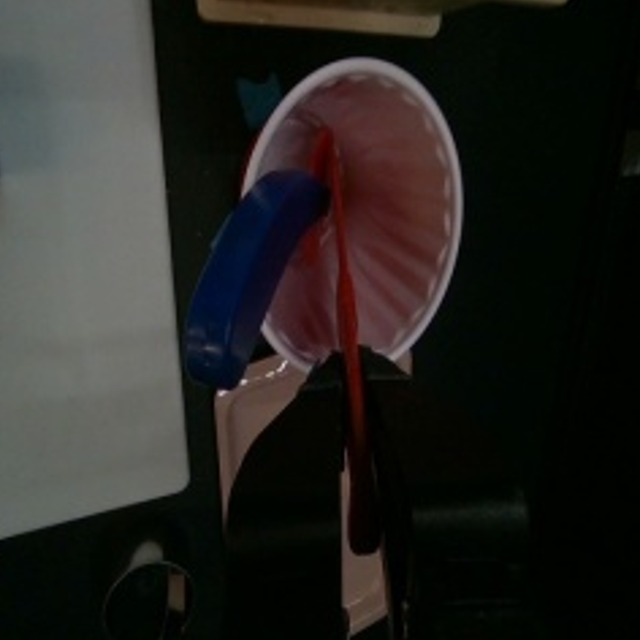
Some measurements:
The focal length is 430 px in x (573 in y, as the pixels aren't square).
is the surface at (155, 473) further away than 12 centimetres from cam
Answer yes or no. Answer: yes
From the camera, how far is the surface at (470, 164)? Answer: 33.3 centimetres
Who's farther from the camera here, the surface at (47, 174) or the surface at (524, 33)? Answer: the surface at (524, 33)
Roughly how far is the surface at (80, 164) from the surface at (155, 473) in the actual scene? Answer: 15.9 centimetres
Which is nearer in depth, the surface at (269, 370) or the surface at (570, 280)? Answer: the surface at (269, 370)
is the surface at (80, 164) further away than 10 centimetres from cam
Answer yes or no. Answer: yes
